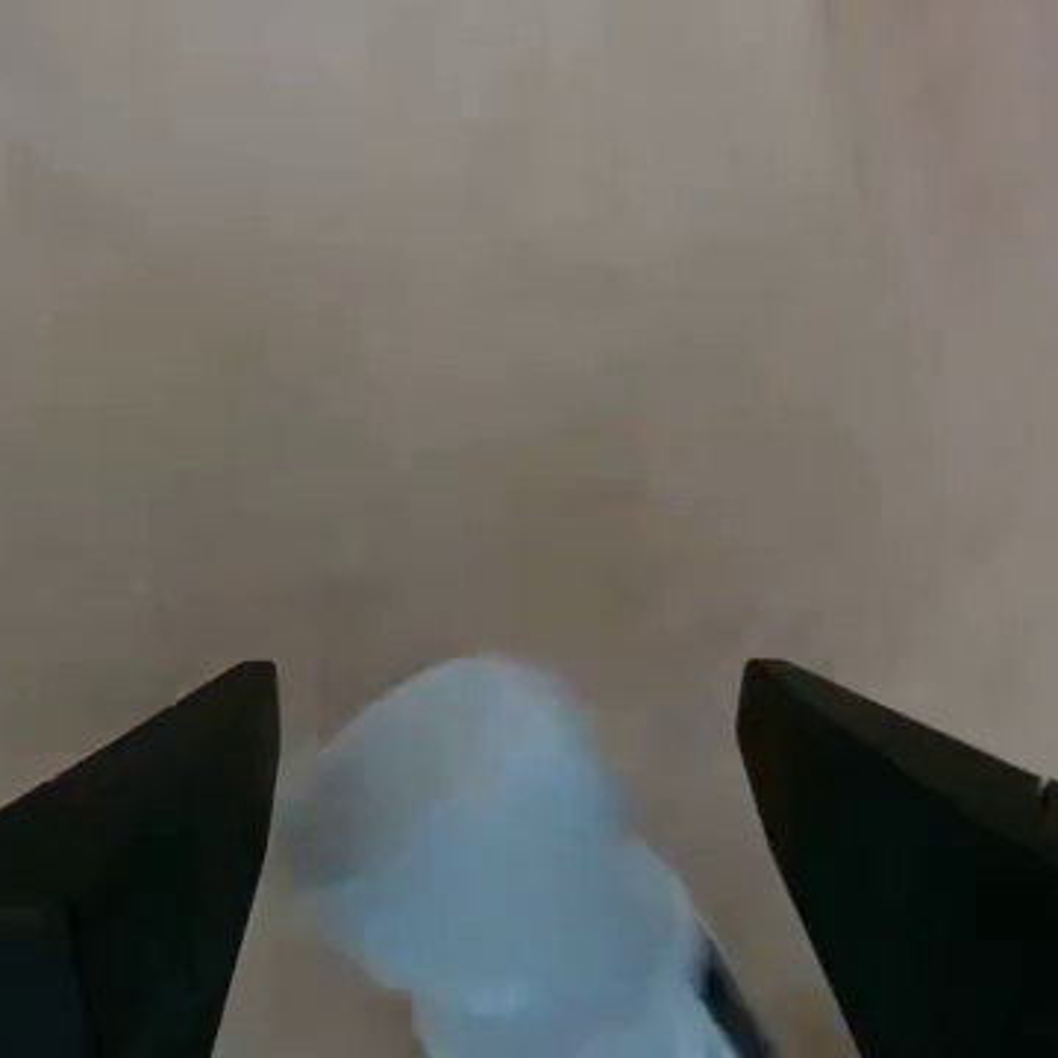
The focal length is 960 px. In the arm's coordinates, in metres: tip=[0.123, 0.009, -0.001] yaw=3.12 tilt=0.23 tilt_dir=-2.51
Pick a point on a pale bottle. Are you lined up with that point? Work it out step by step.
Pale bottle: at (483, 839)
Spot straight below the gripper: (470, 647)
Error right in the image ≈ 0.002 m
Error up in the image ≈ -0.027 m
Image right, in the arm's axes = (cos(yaw), sin(yaw)) = (cos(3.12), sin(3.12)) = (-1.000, 0.022)
Image up, in the arm's axes = (-sin(yaw), cos(yaw)) = (-0.022, -1.000)
Move = error right · image right + error up · image up = 0.002 · (-1.000, 0.022) + (-0.027) · (-0.022, -1.000) = (-0.001, 0.027) m
New position = tip + move = (0.123, 0.009) + (-0.001, 0.027) = (0.122, 0.036) m
Length of the move = √((-0.001)² + 0.027²) = 0.027 m
Lined up (within 0.02 m)? 0.027 ≥ 0.02, so no
